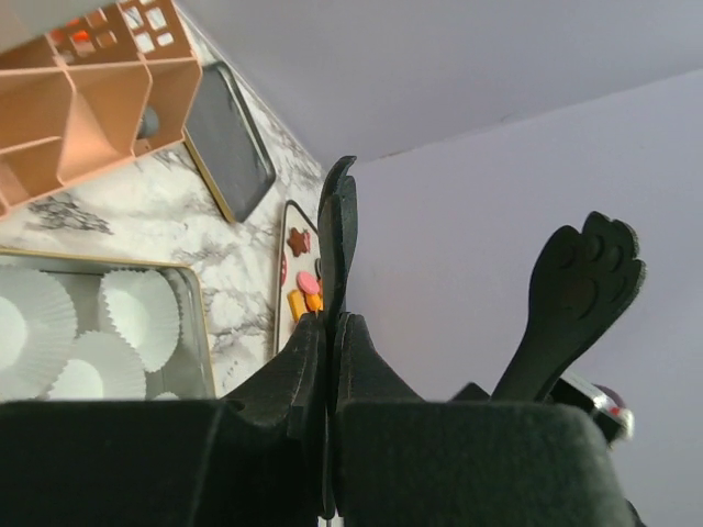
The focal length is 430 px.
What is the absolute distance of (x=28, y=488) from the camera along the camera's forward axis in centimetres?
3.0

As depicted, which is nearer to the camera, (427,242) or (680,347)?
(680,347)

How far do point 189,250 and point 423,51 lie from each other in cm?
48.0

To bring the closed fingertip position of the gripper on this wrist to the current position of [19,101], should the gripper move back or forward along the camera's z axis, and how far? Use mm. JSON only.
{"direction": "forward", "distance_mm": 105}

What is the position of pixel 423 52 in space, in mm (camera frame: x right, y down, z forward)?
(108, -342, 675)

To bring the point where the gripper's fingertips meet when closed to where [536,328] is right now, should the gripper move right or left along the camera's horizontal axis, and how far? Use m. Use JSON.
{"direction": "right", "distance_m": 0.064}

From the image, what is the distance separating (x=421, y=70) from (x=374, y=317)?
1.547ft

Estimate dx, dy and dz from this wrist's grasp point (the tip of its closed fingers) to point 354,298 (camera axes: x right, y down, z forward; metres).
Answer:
(0.005, 0.043, 0.766)

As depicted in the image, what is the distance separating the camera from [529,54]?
0.711 meters

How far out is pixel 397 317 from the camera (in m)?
0.874

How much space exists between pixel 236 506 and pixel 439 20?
2.313ft

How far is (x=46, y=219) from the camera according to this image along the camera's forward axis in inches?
12.31

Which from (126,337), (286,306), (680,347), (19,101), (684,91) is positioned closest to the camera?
(19,101)

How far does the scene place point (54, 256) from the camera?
253mm

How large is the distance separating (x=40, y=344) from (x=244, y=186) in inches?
14.72

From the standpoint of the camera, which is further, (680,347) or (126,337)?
(680,347)

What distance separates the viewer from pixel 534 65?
29.11 inches

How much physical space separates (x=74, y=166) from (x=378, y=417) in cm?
35.4

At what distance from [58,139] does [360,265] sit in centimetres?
69.5

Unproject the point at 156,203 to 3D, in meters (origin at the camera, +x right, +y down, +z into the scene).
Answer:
(-0.199, -0.065, 0.429)

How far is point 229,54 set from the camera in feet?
2.072

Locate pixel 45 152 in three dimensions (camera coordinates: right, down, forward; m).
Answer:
(-0.196, -0.074, 0.269)

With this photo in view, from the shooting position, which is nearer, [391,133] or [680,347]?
[680,347]

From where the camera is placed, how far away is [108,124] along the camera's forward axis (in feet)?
1.118

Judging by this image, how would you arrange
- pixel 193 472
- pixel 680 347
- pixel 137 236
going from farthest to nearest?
pixel 680 347 > pixel 137 236 > pixel 193 472

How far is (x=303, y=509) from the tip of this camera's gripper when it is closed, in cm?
7.8

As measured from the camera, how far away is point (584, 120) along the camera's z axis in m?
0.847
